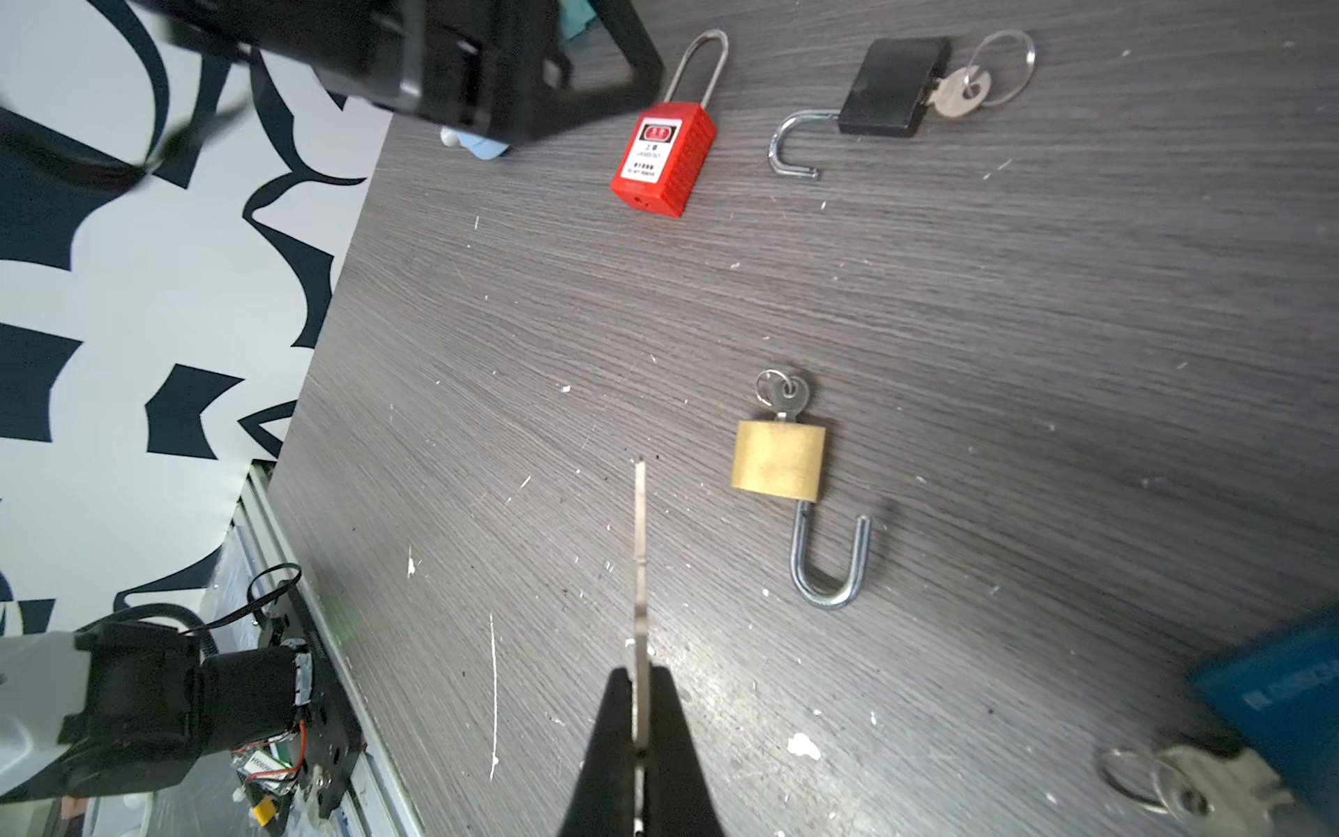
From the camera's view, to catch the red padlock @ column 676, row 129 before it topples sideways into the black square-bodied padlock @ column 904, row 65, put the support on its left or right side?
(a) left (b) right
Answer: (b)
A tray lid slides in from the camera's right side. Which is hidden last: the red padlock @ column 676, row 129 or the black square-bodied padlock @ column 904, row 65?
(a) the red padlock (b) the black square-bodied padlock
Answer: (a)
